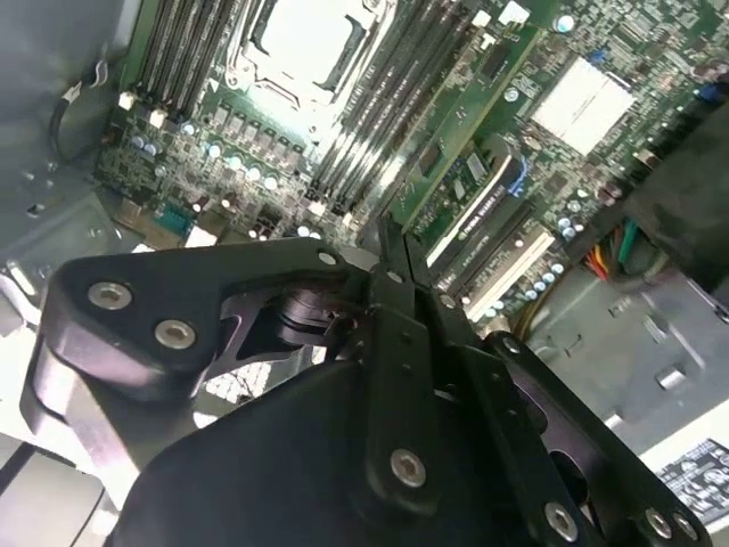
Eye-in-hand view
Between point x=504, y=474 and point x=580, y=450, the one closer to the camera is point x=504, y=474.
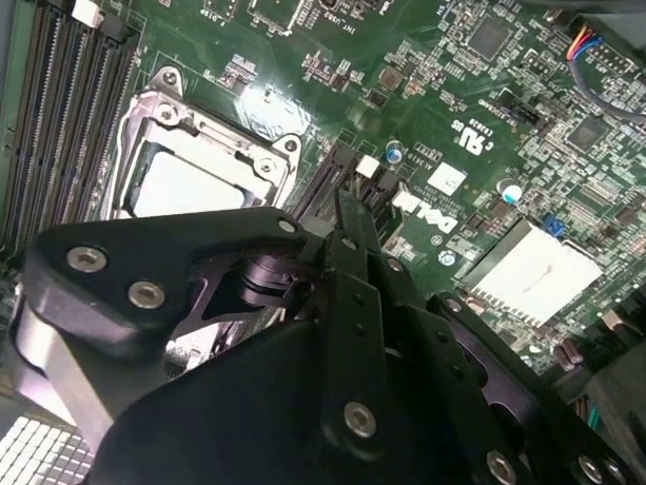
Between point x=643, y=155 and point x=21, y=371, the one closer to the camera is point x=21, y=371.
